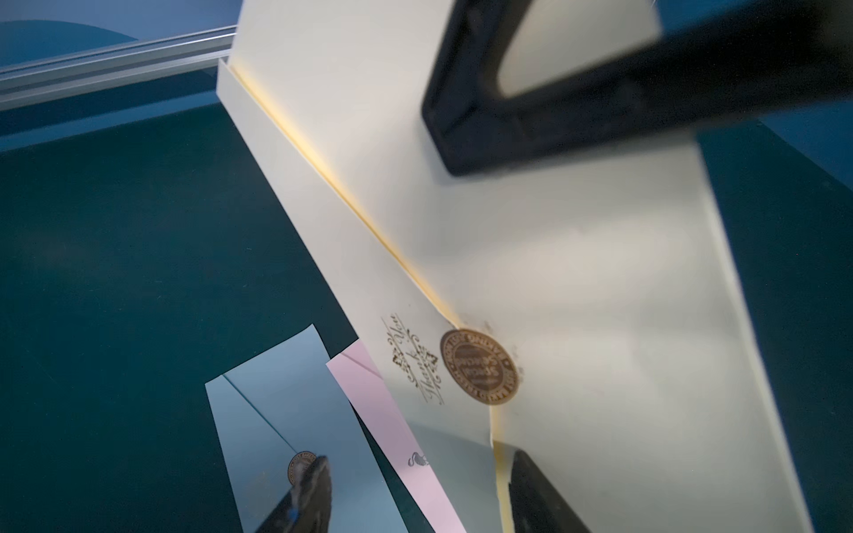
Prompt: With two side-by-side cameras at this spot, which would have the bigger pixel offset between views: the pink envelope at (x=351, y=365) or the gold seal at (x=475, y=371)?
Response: the gold seal

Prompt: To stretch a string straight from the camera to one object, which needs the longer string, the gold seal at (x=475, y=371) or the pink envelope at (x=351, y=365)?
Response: the pink envelope

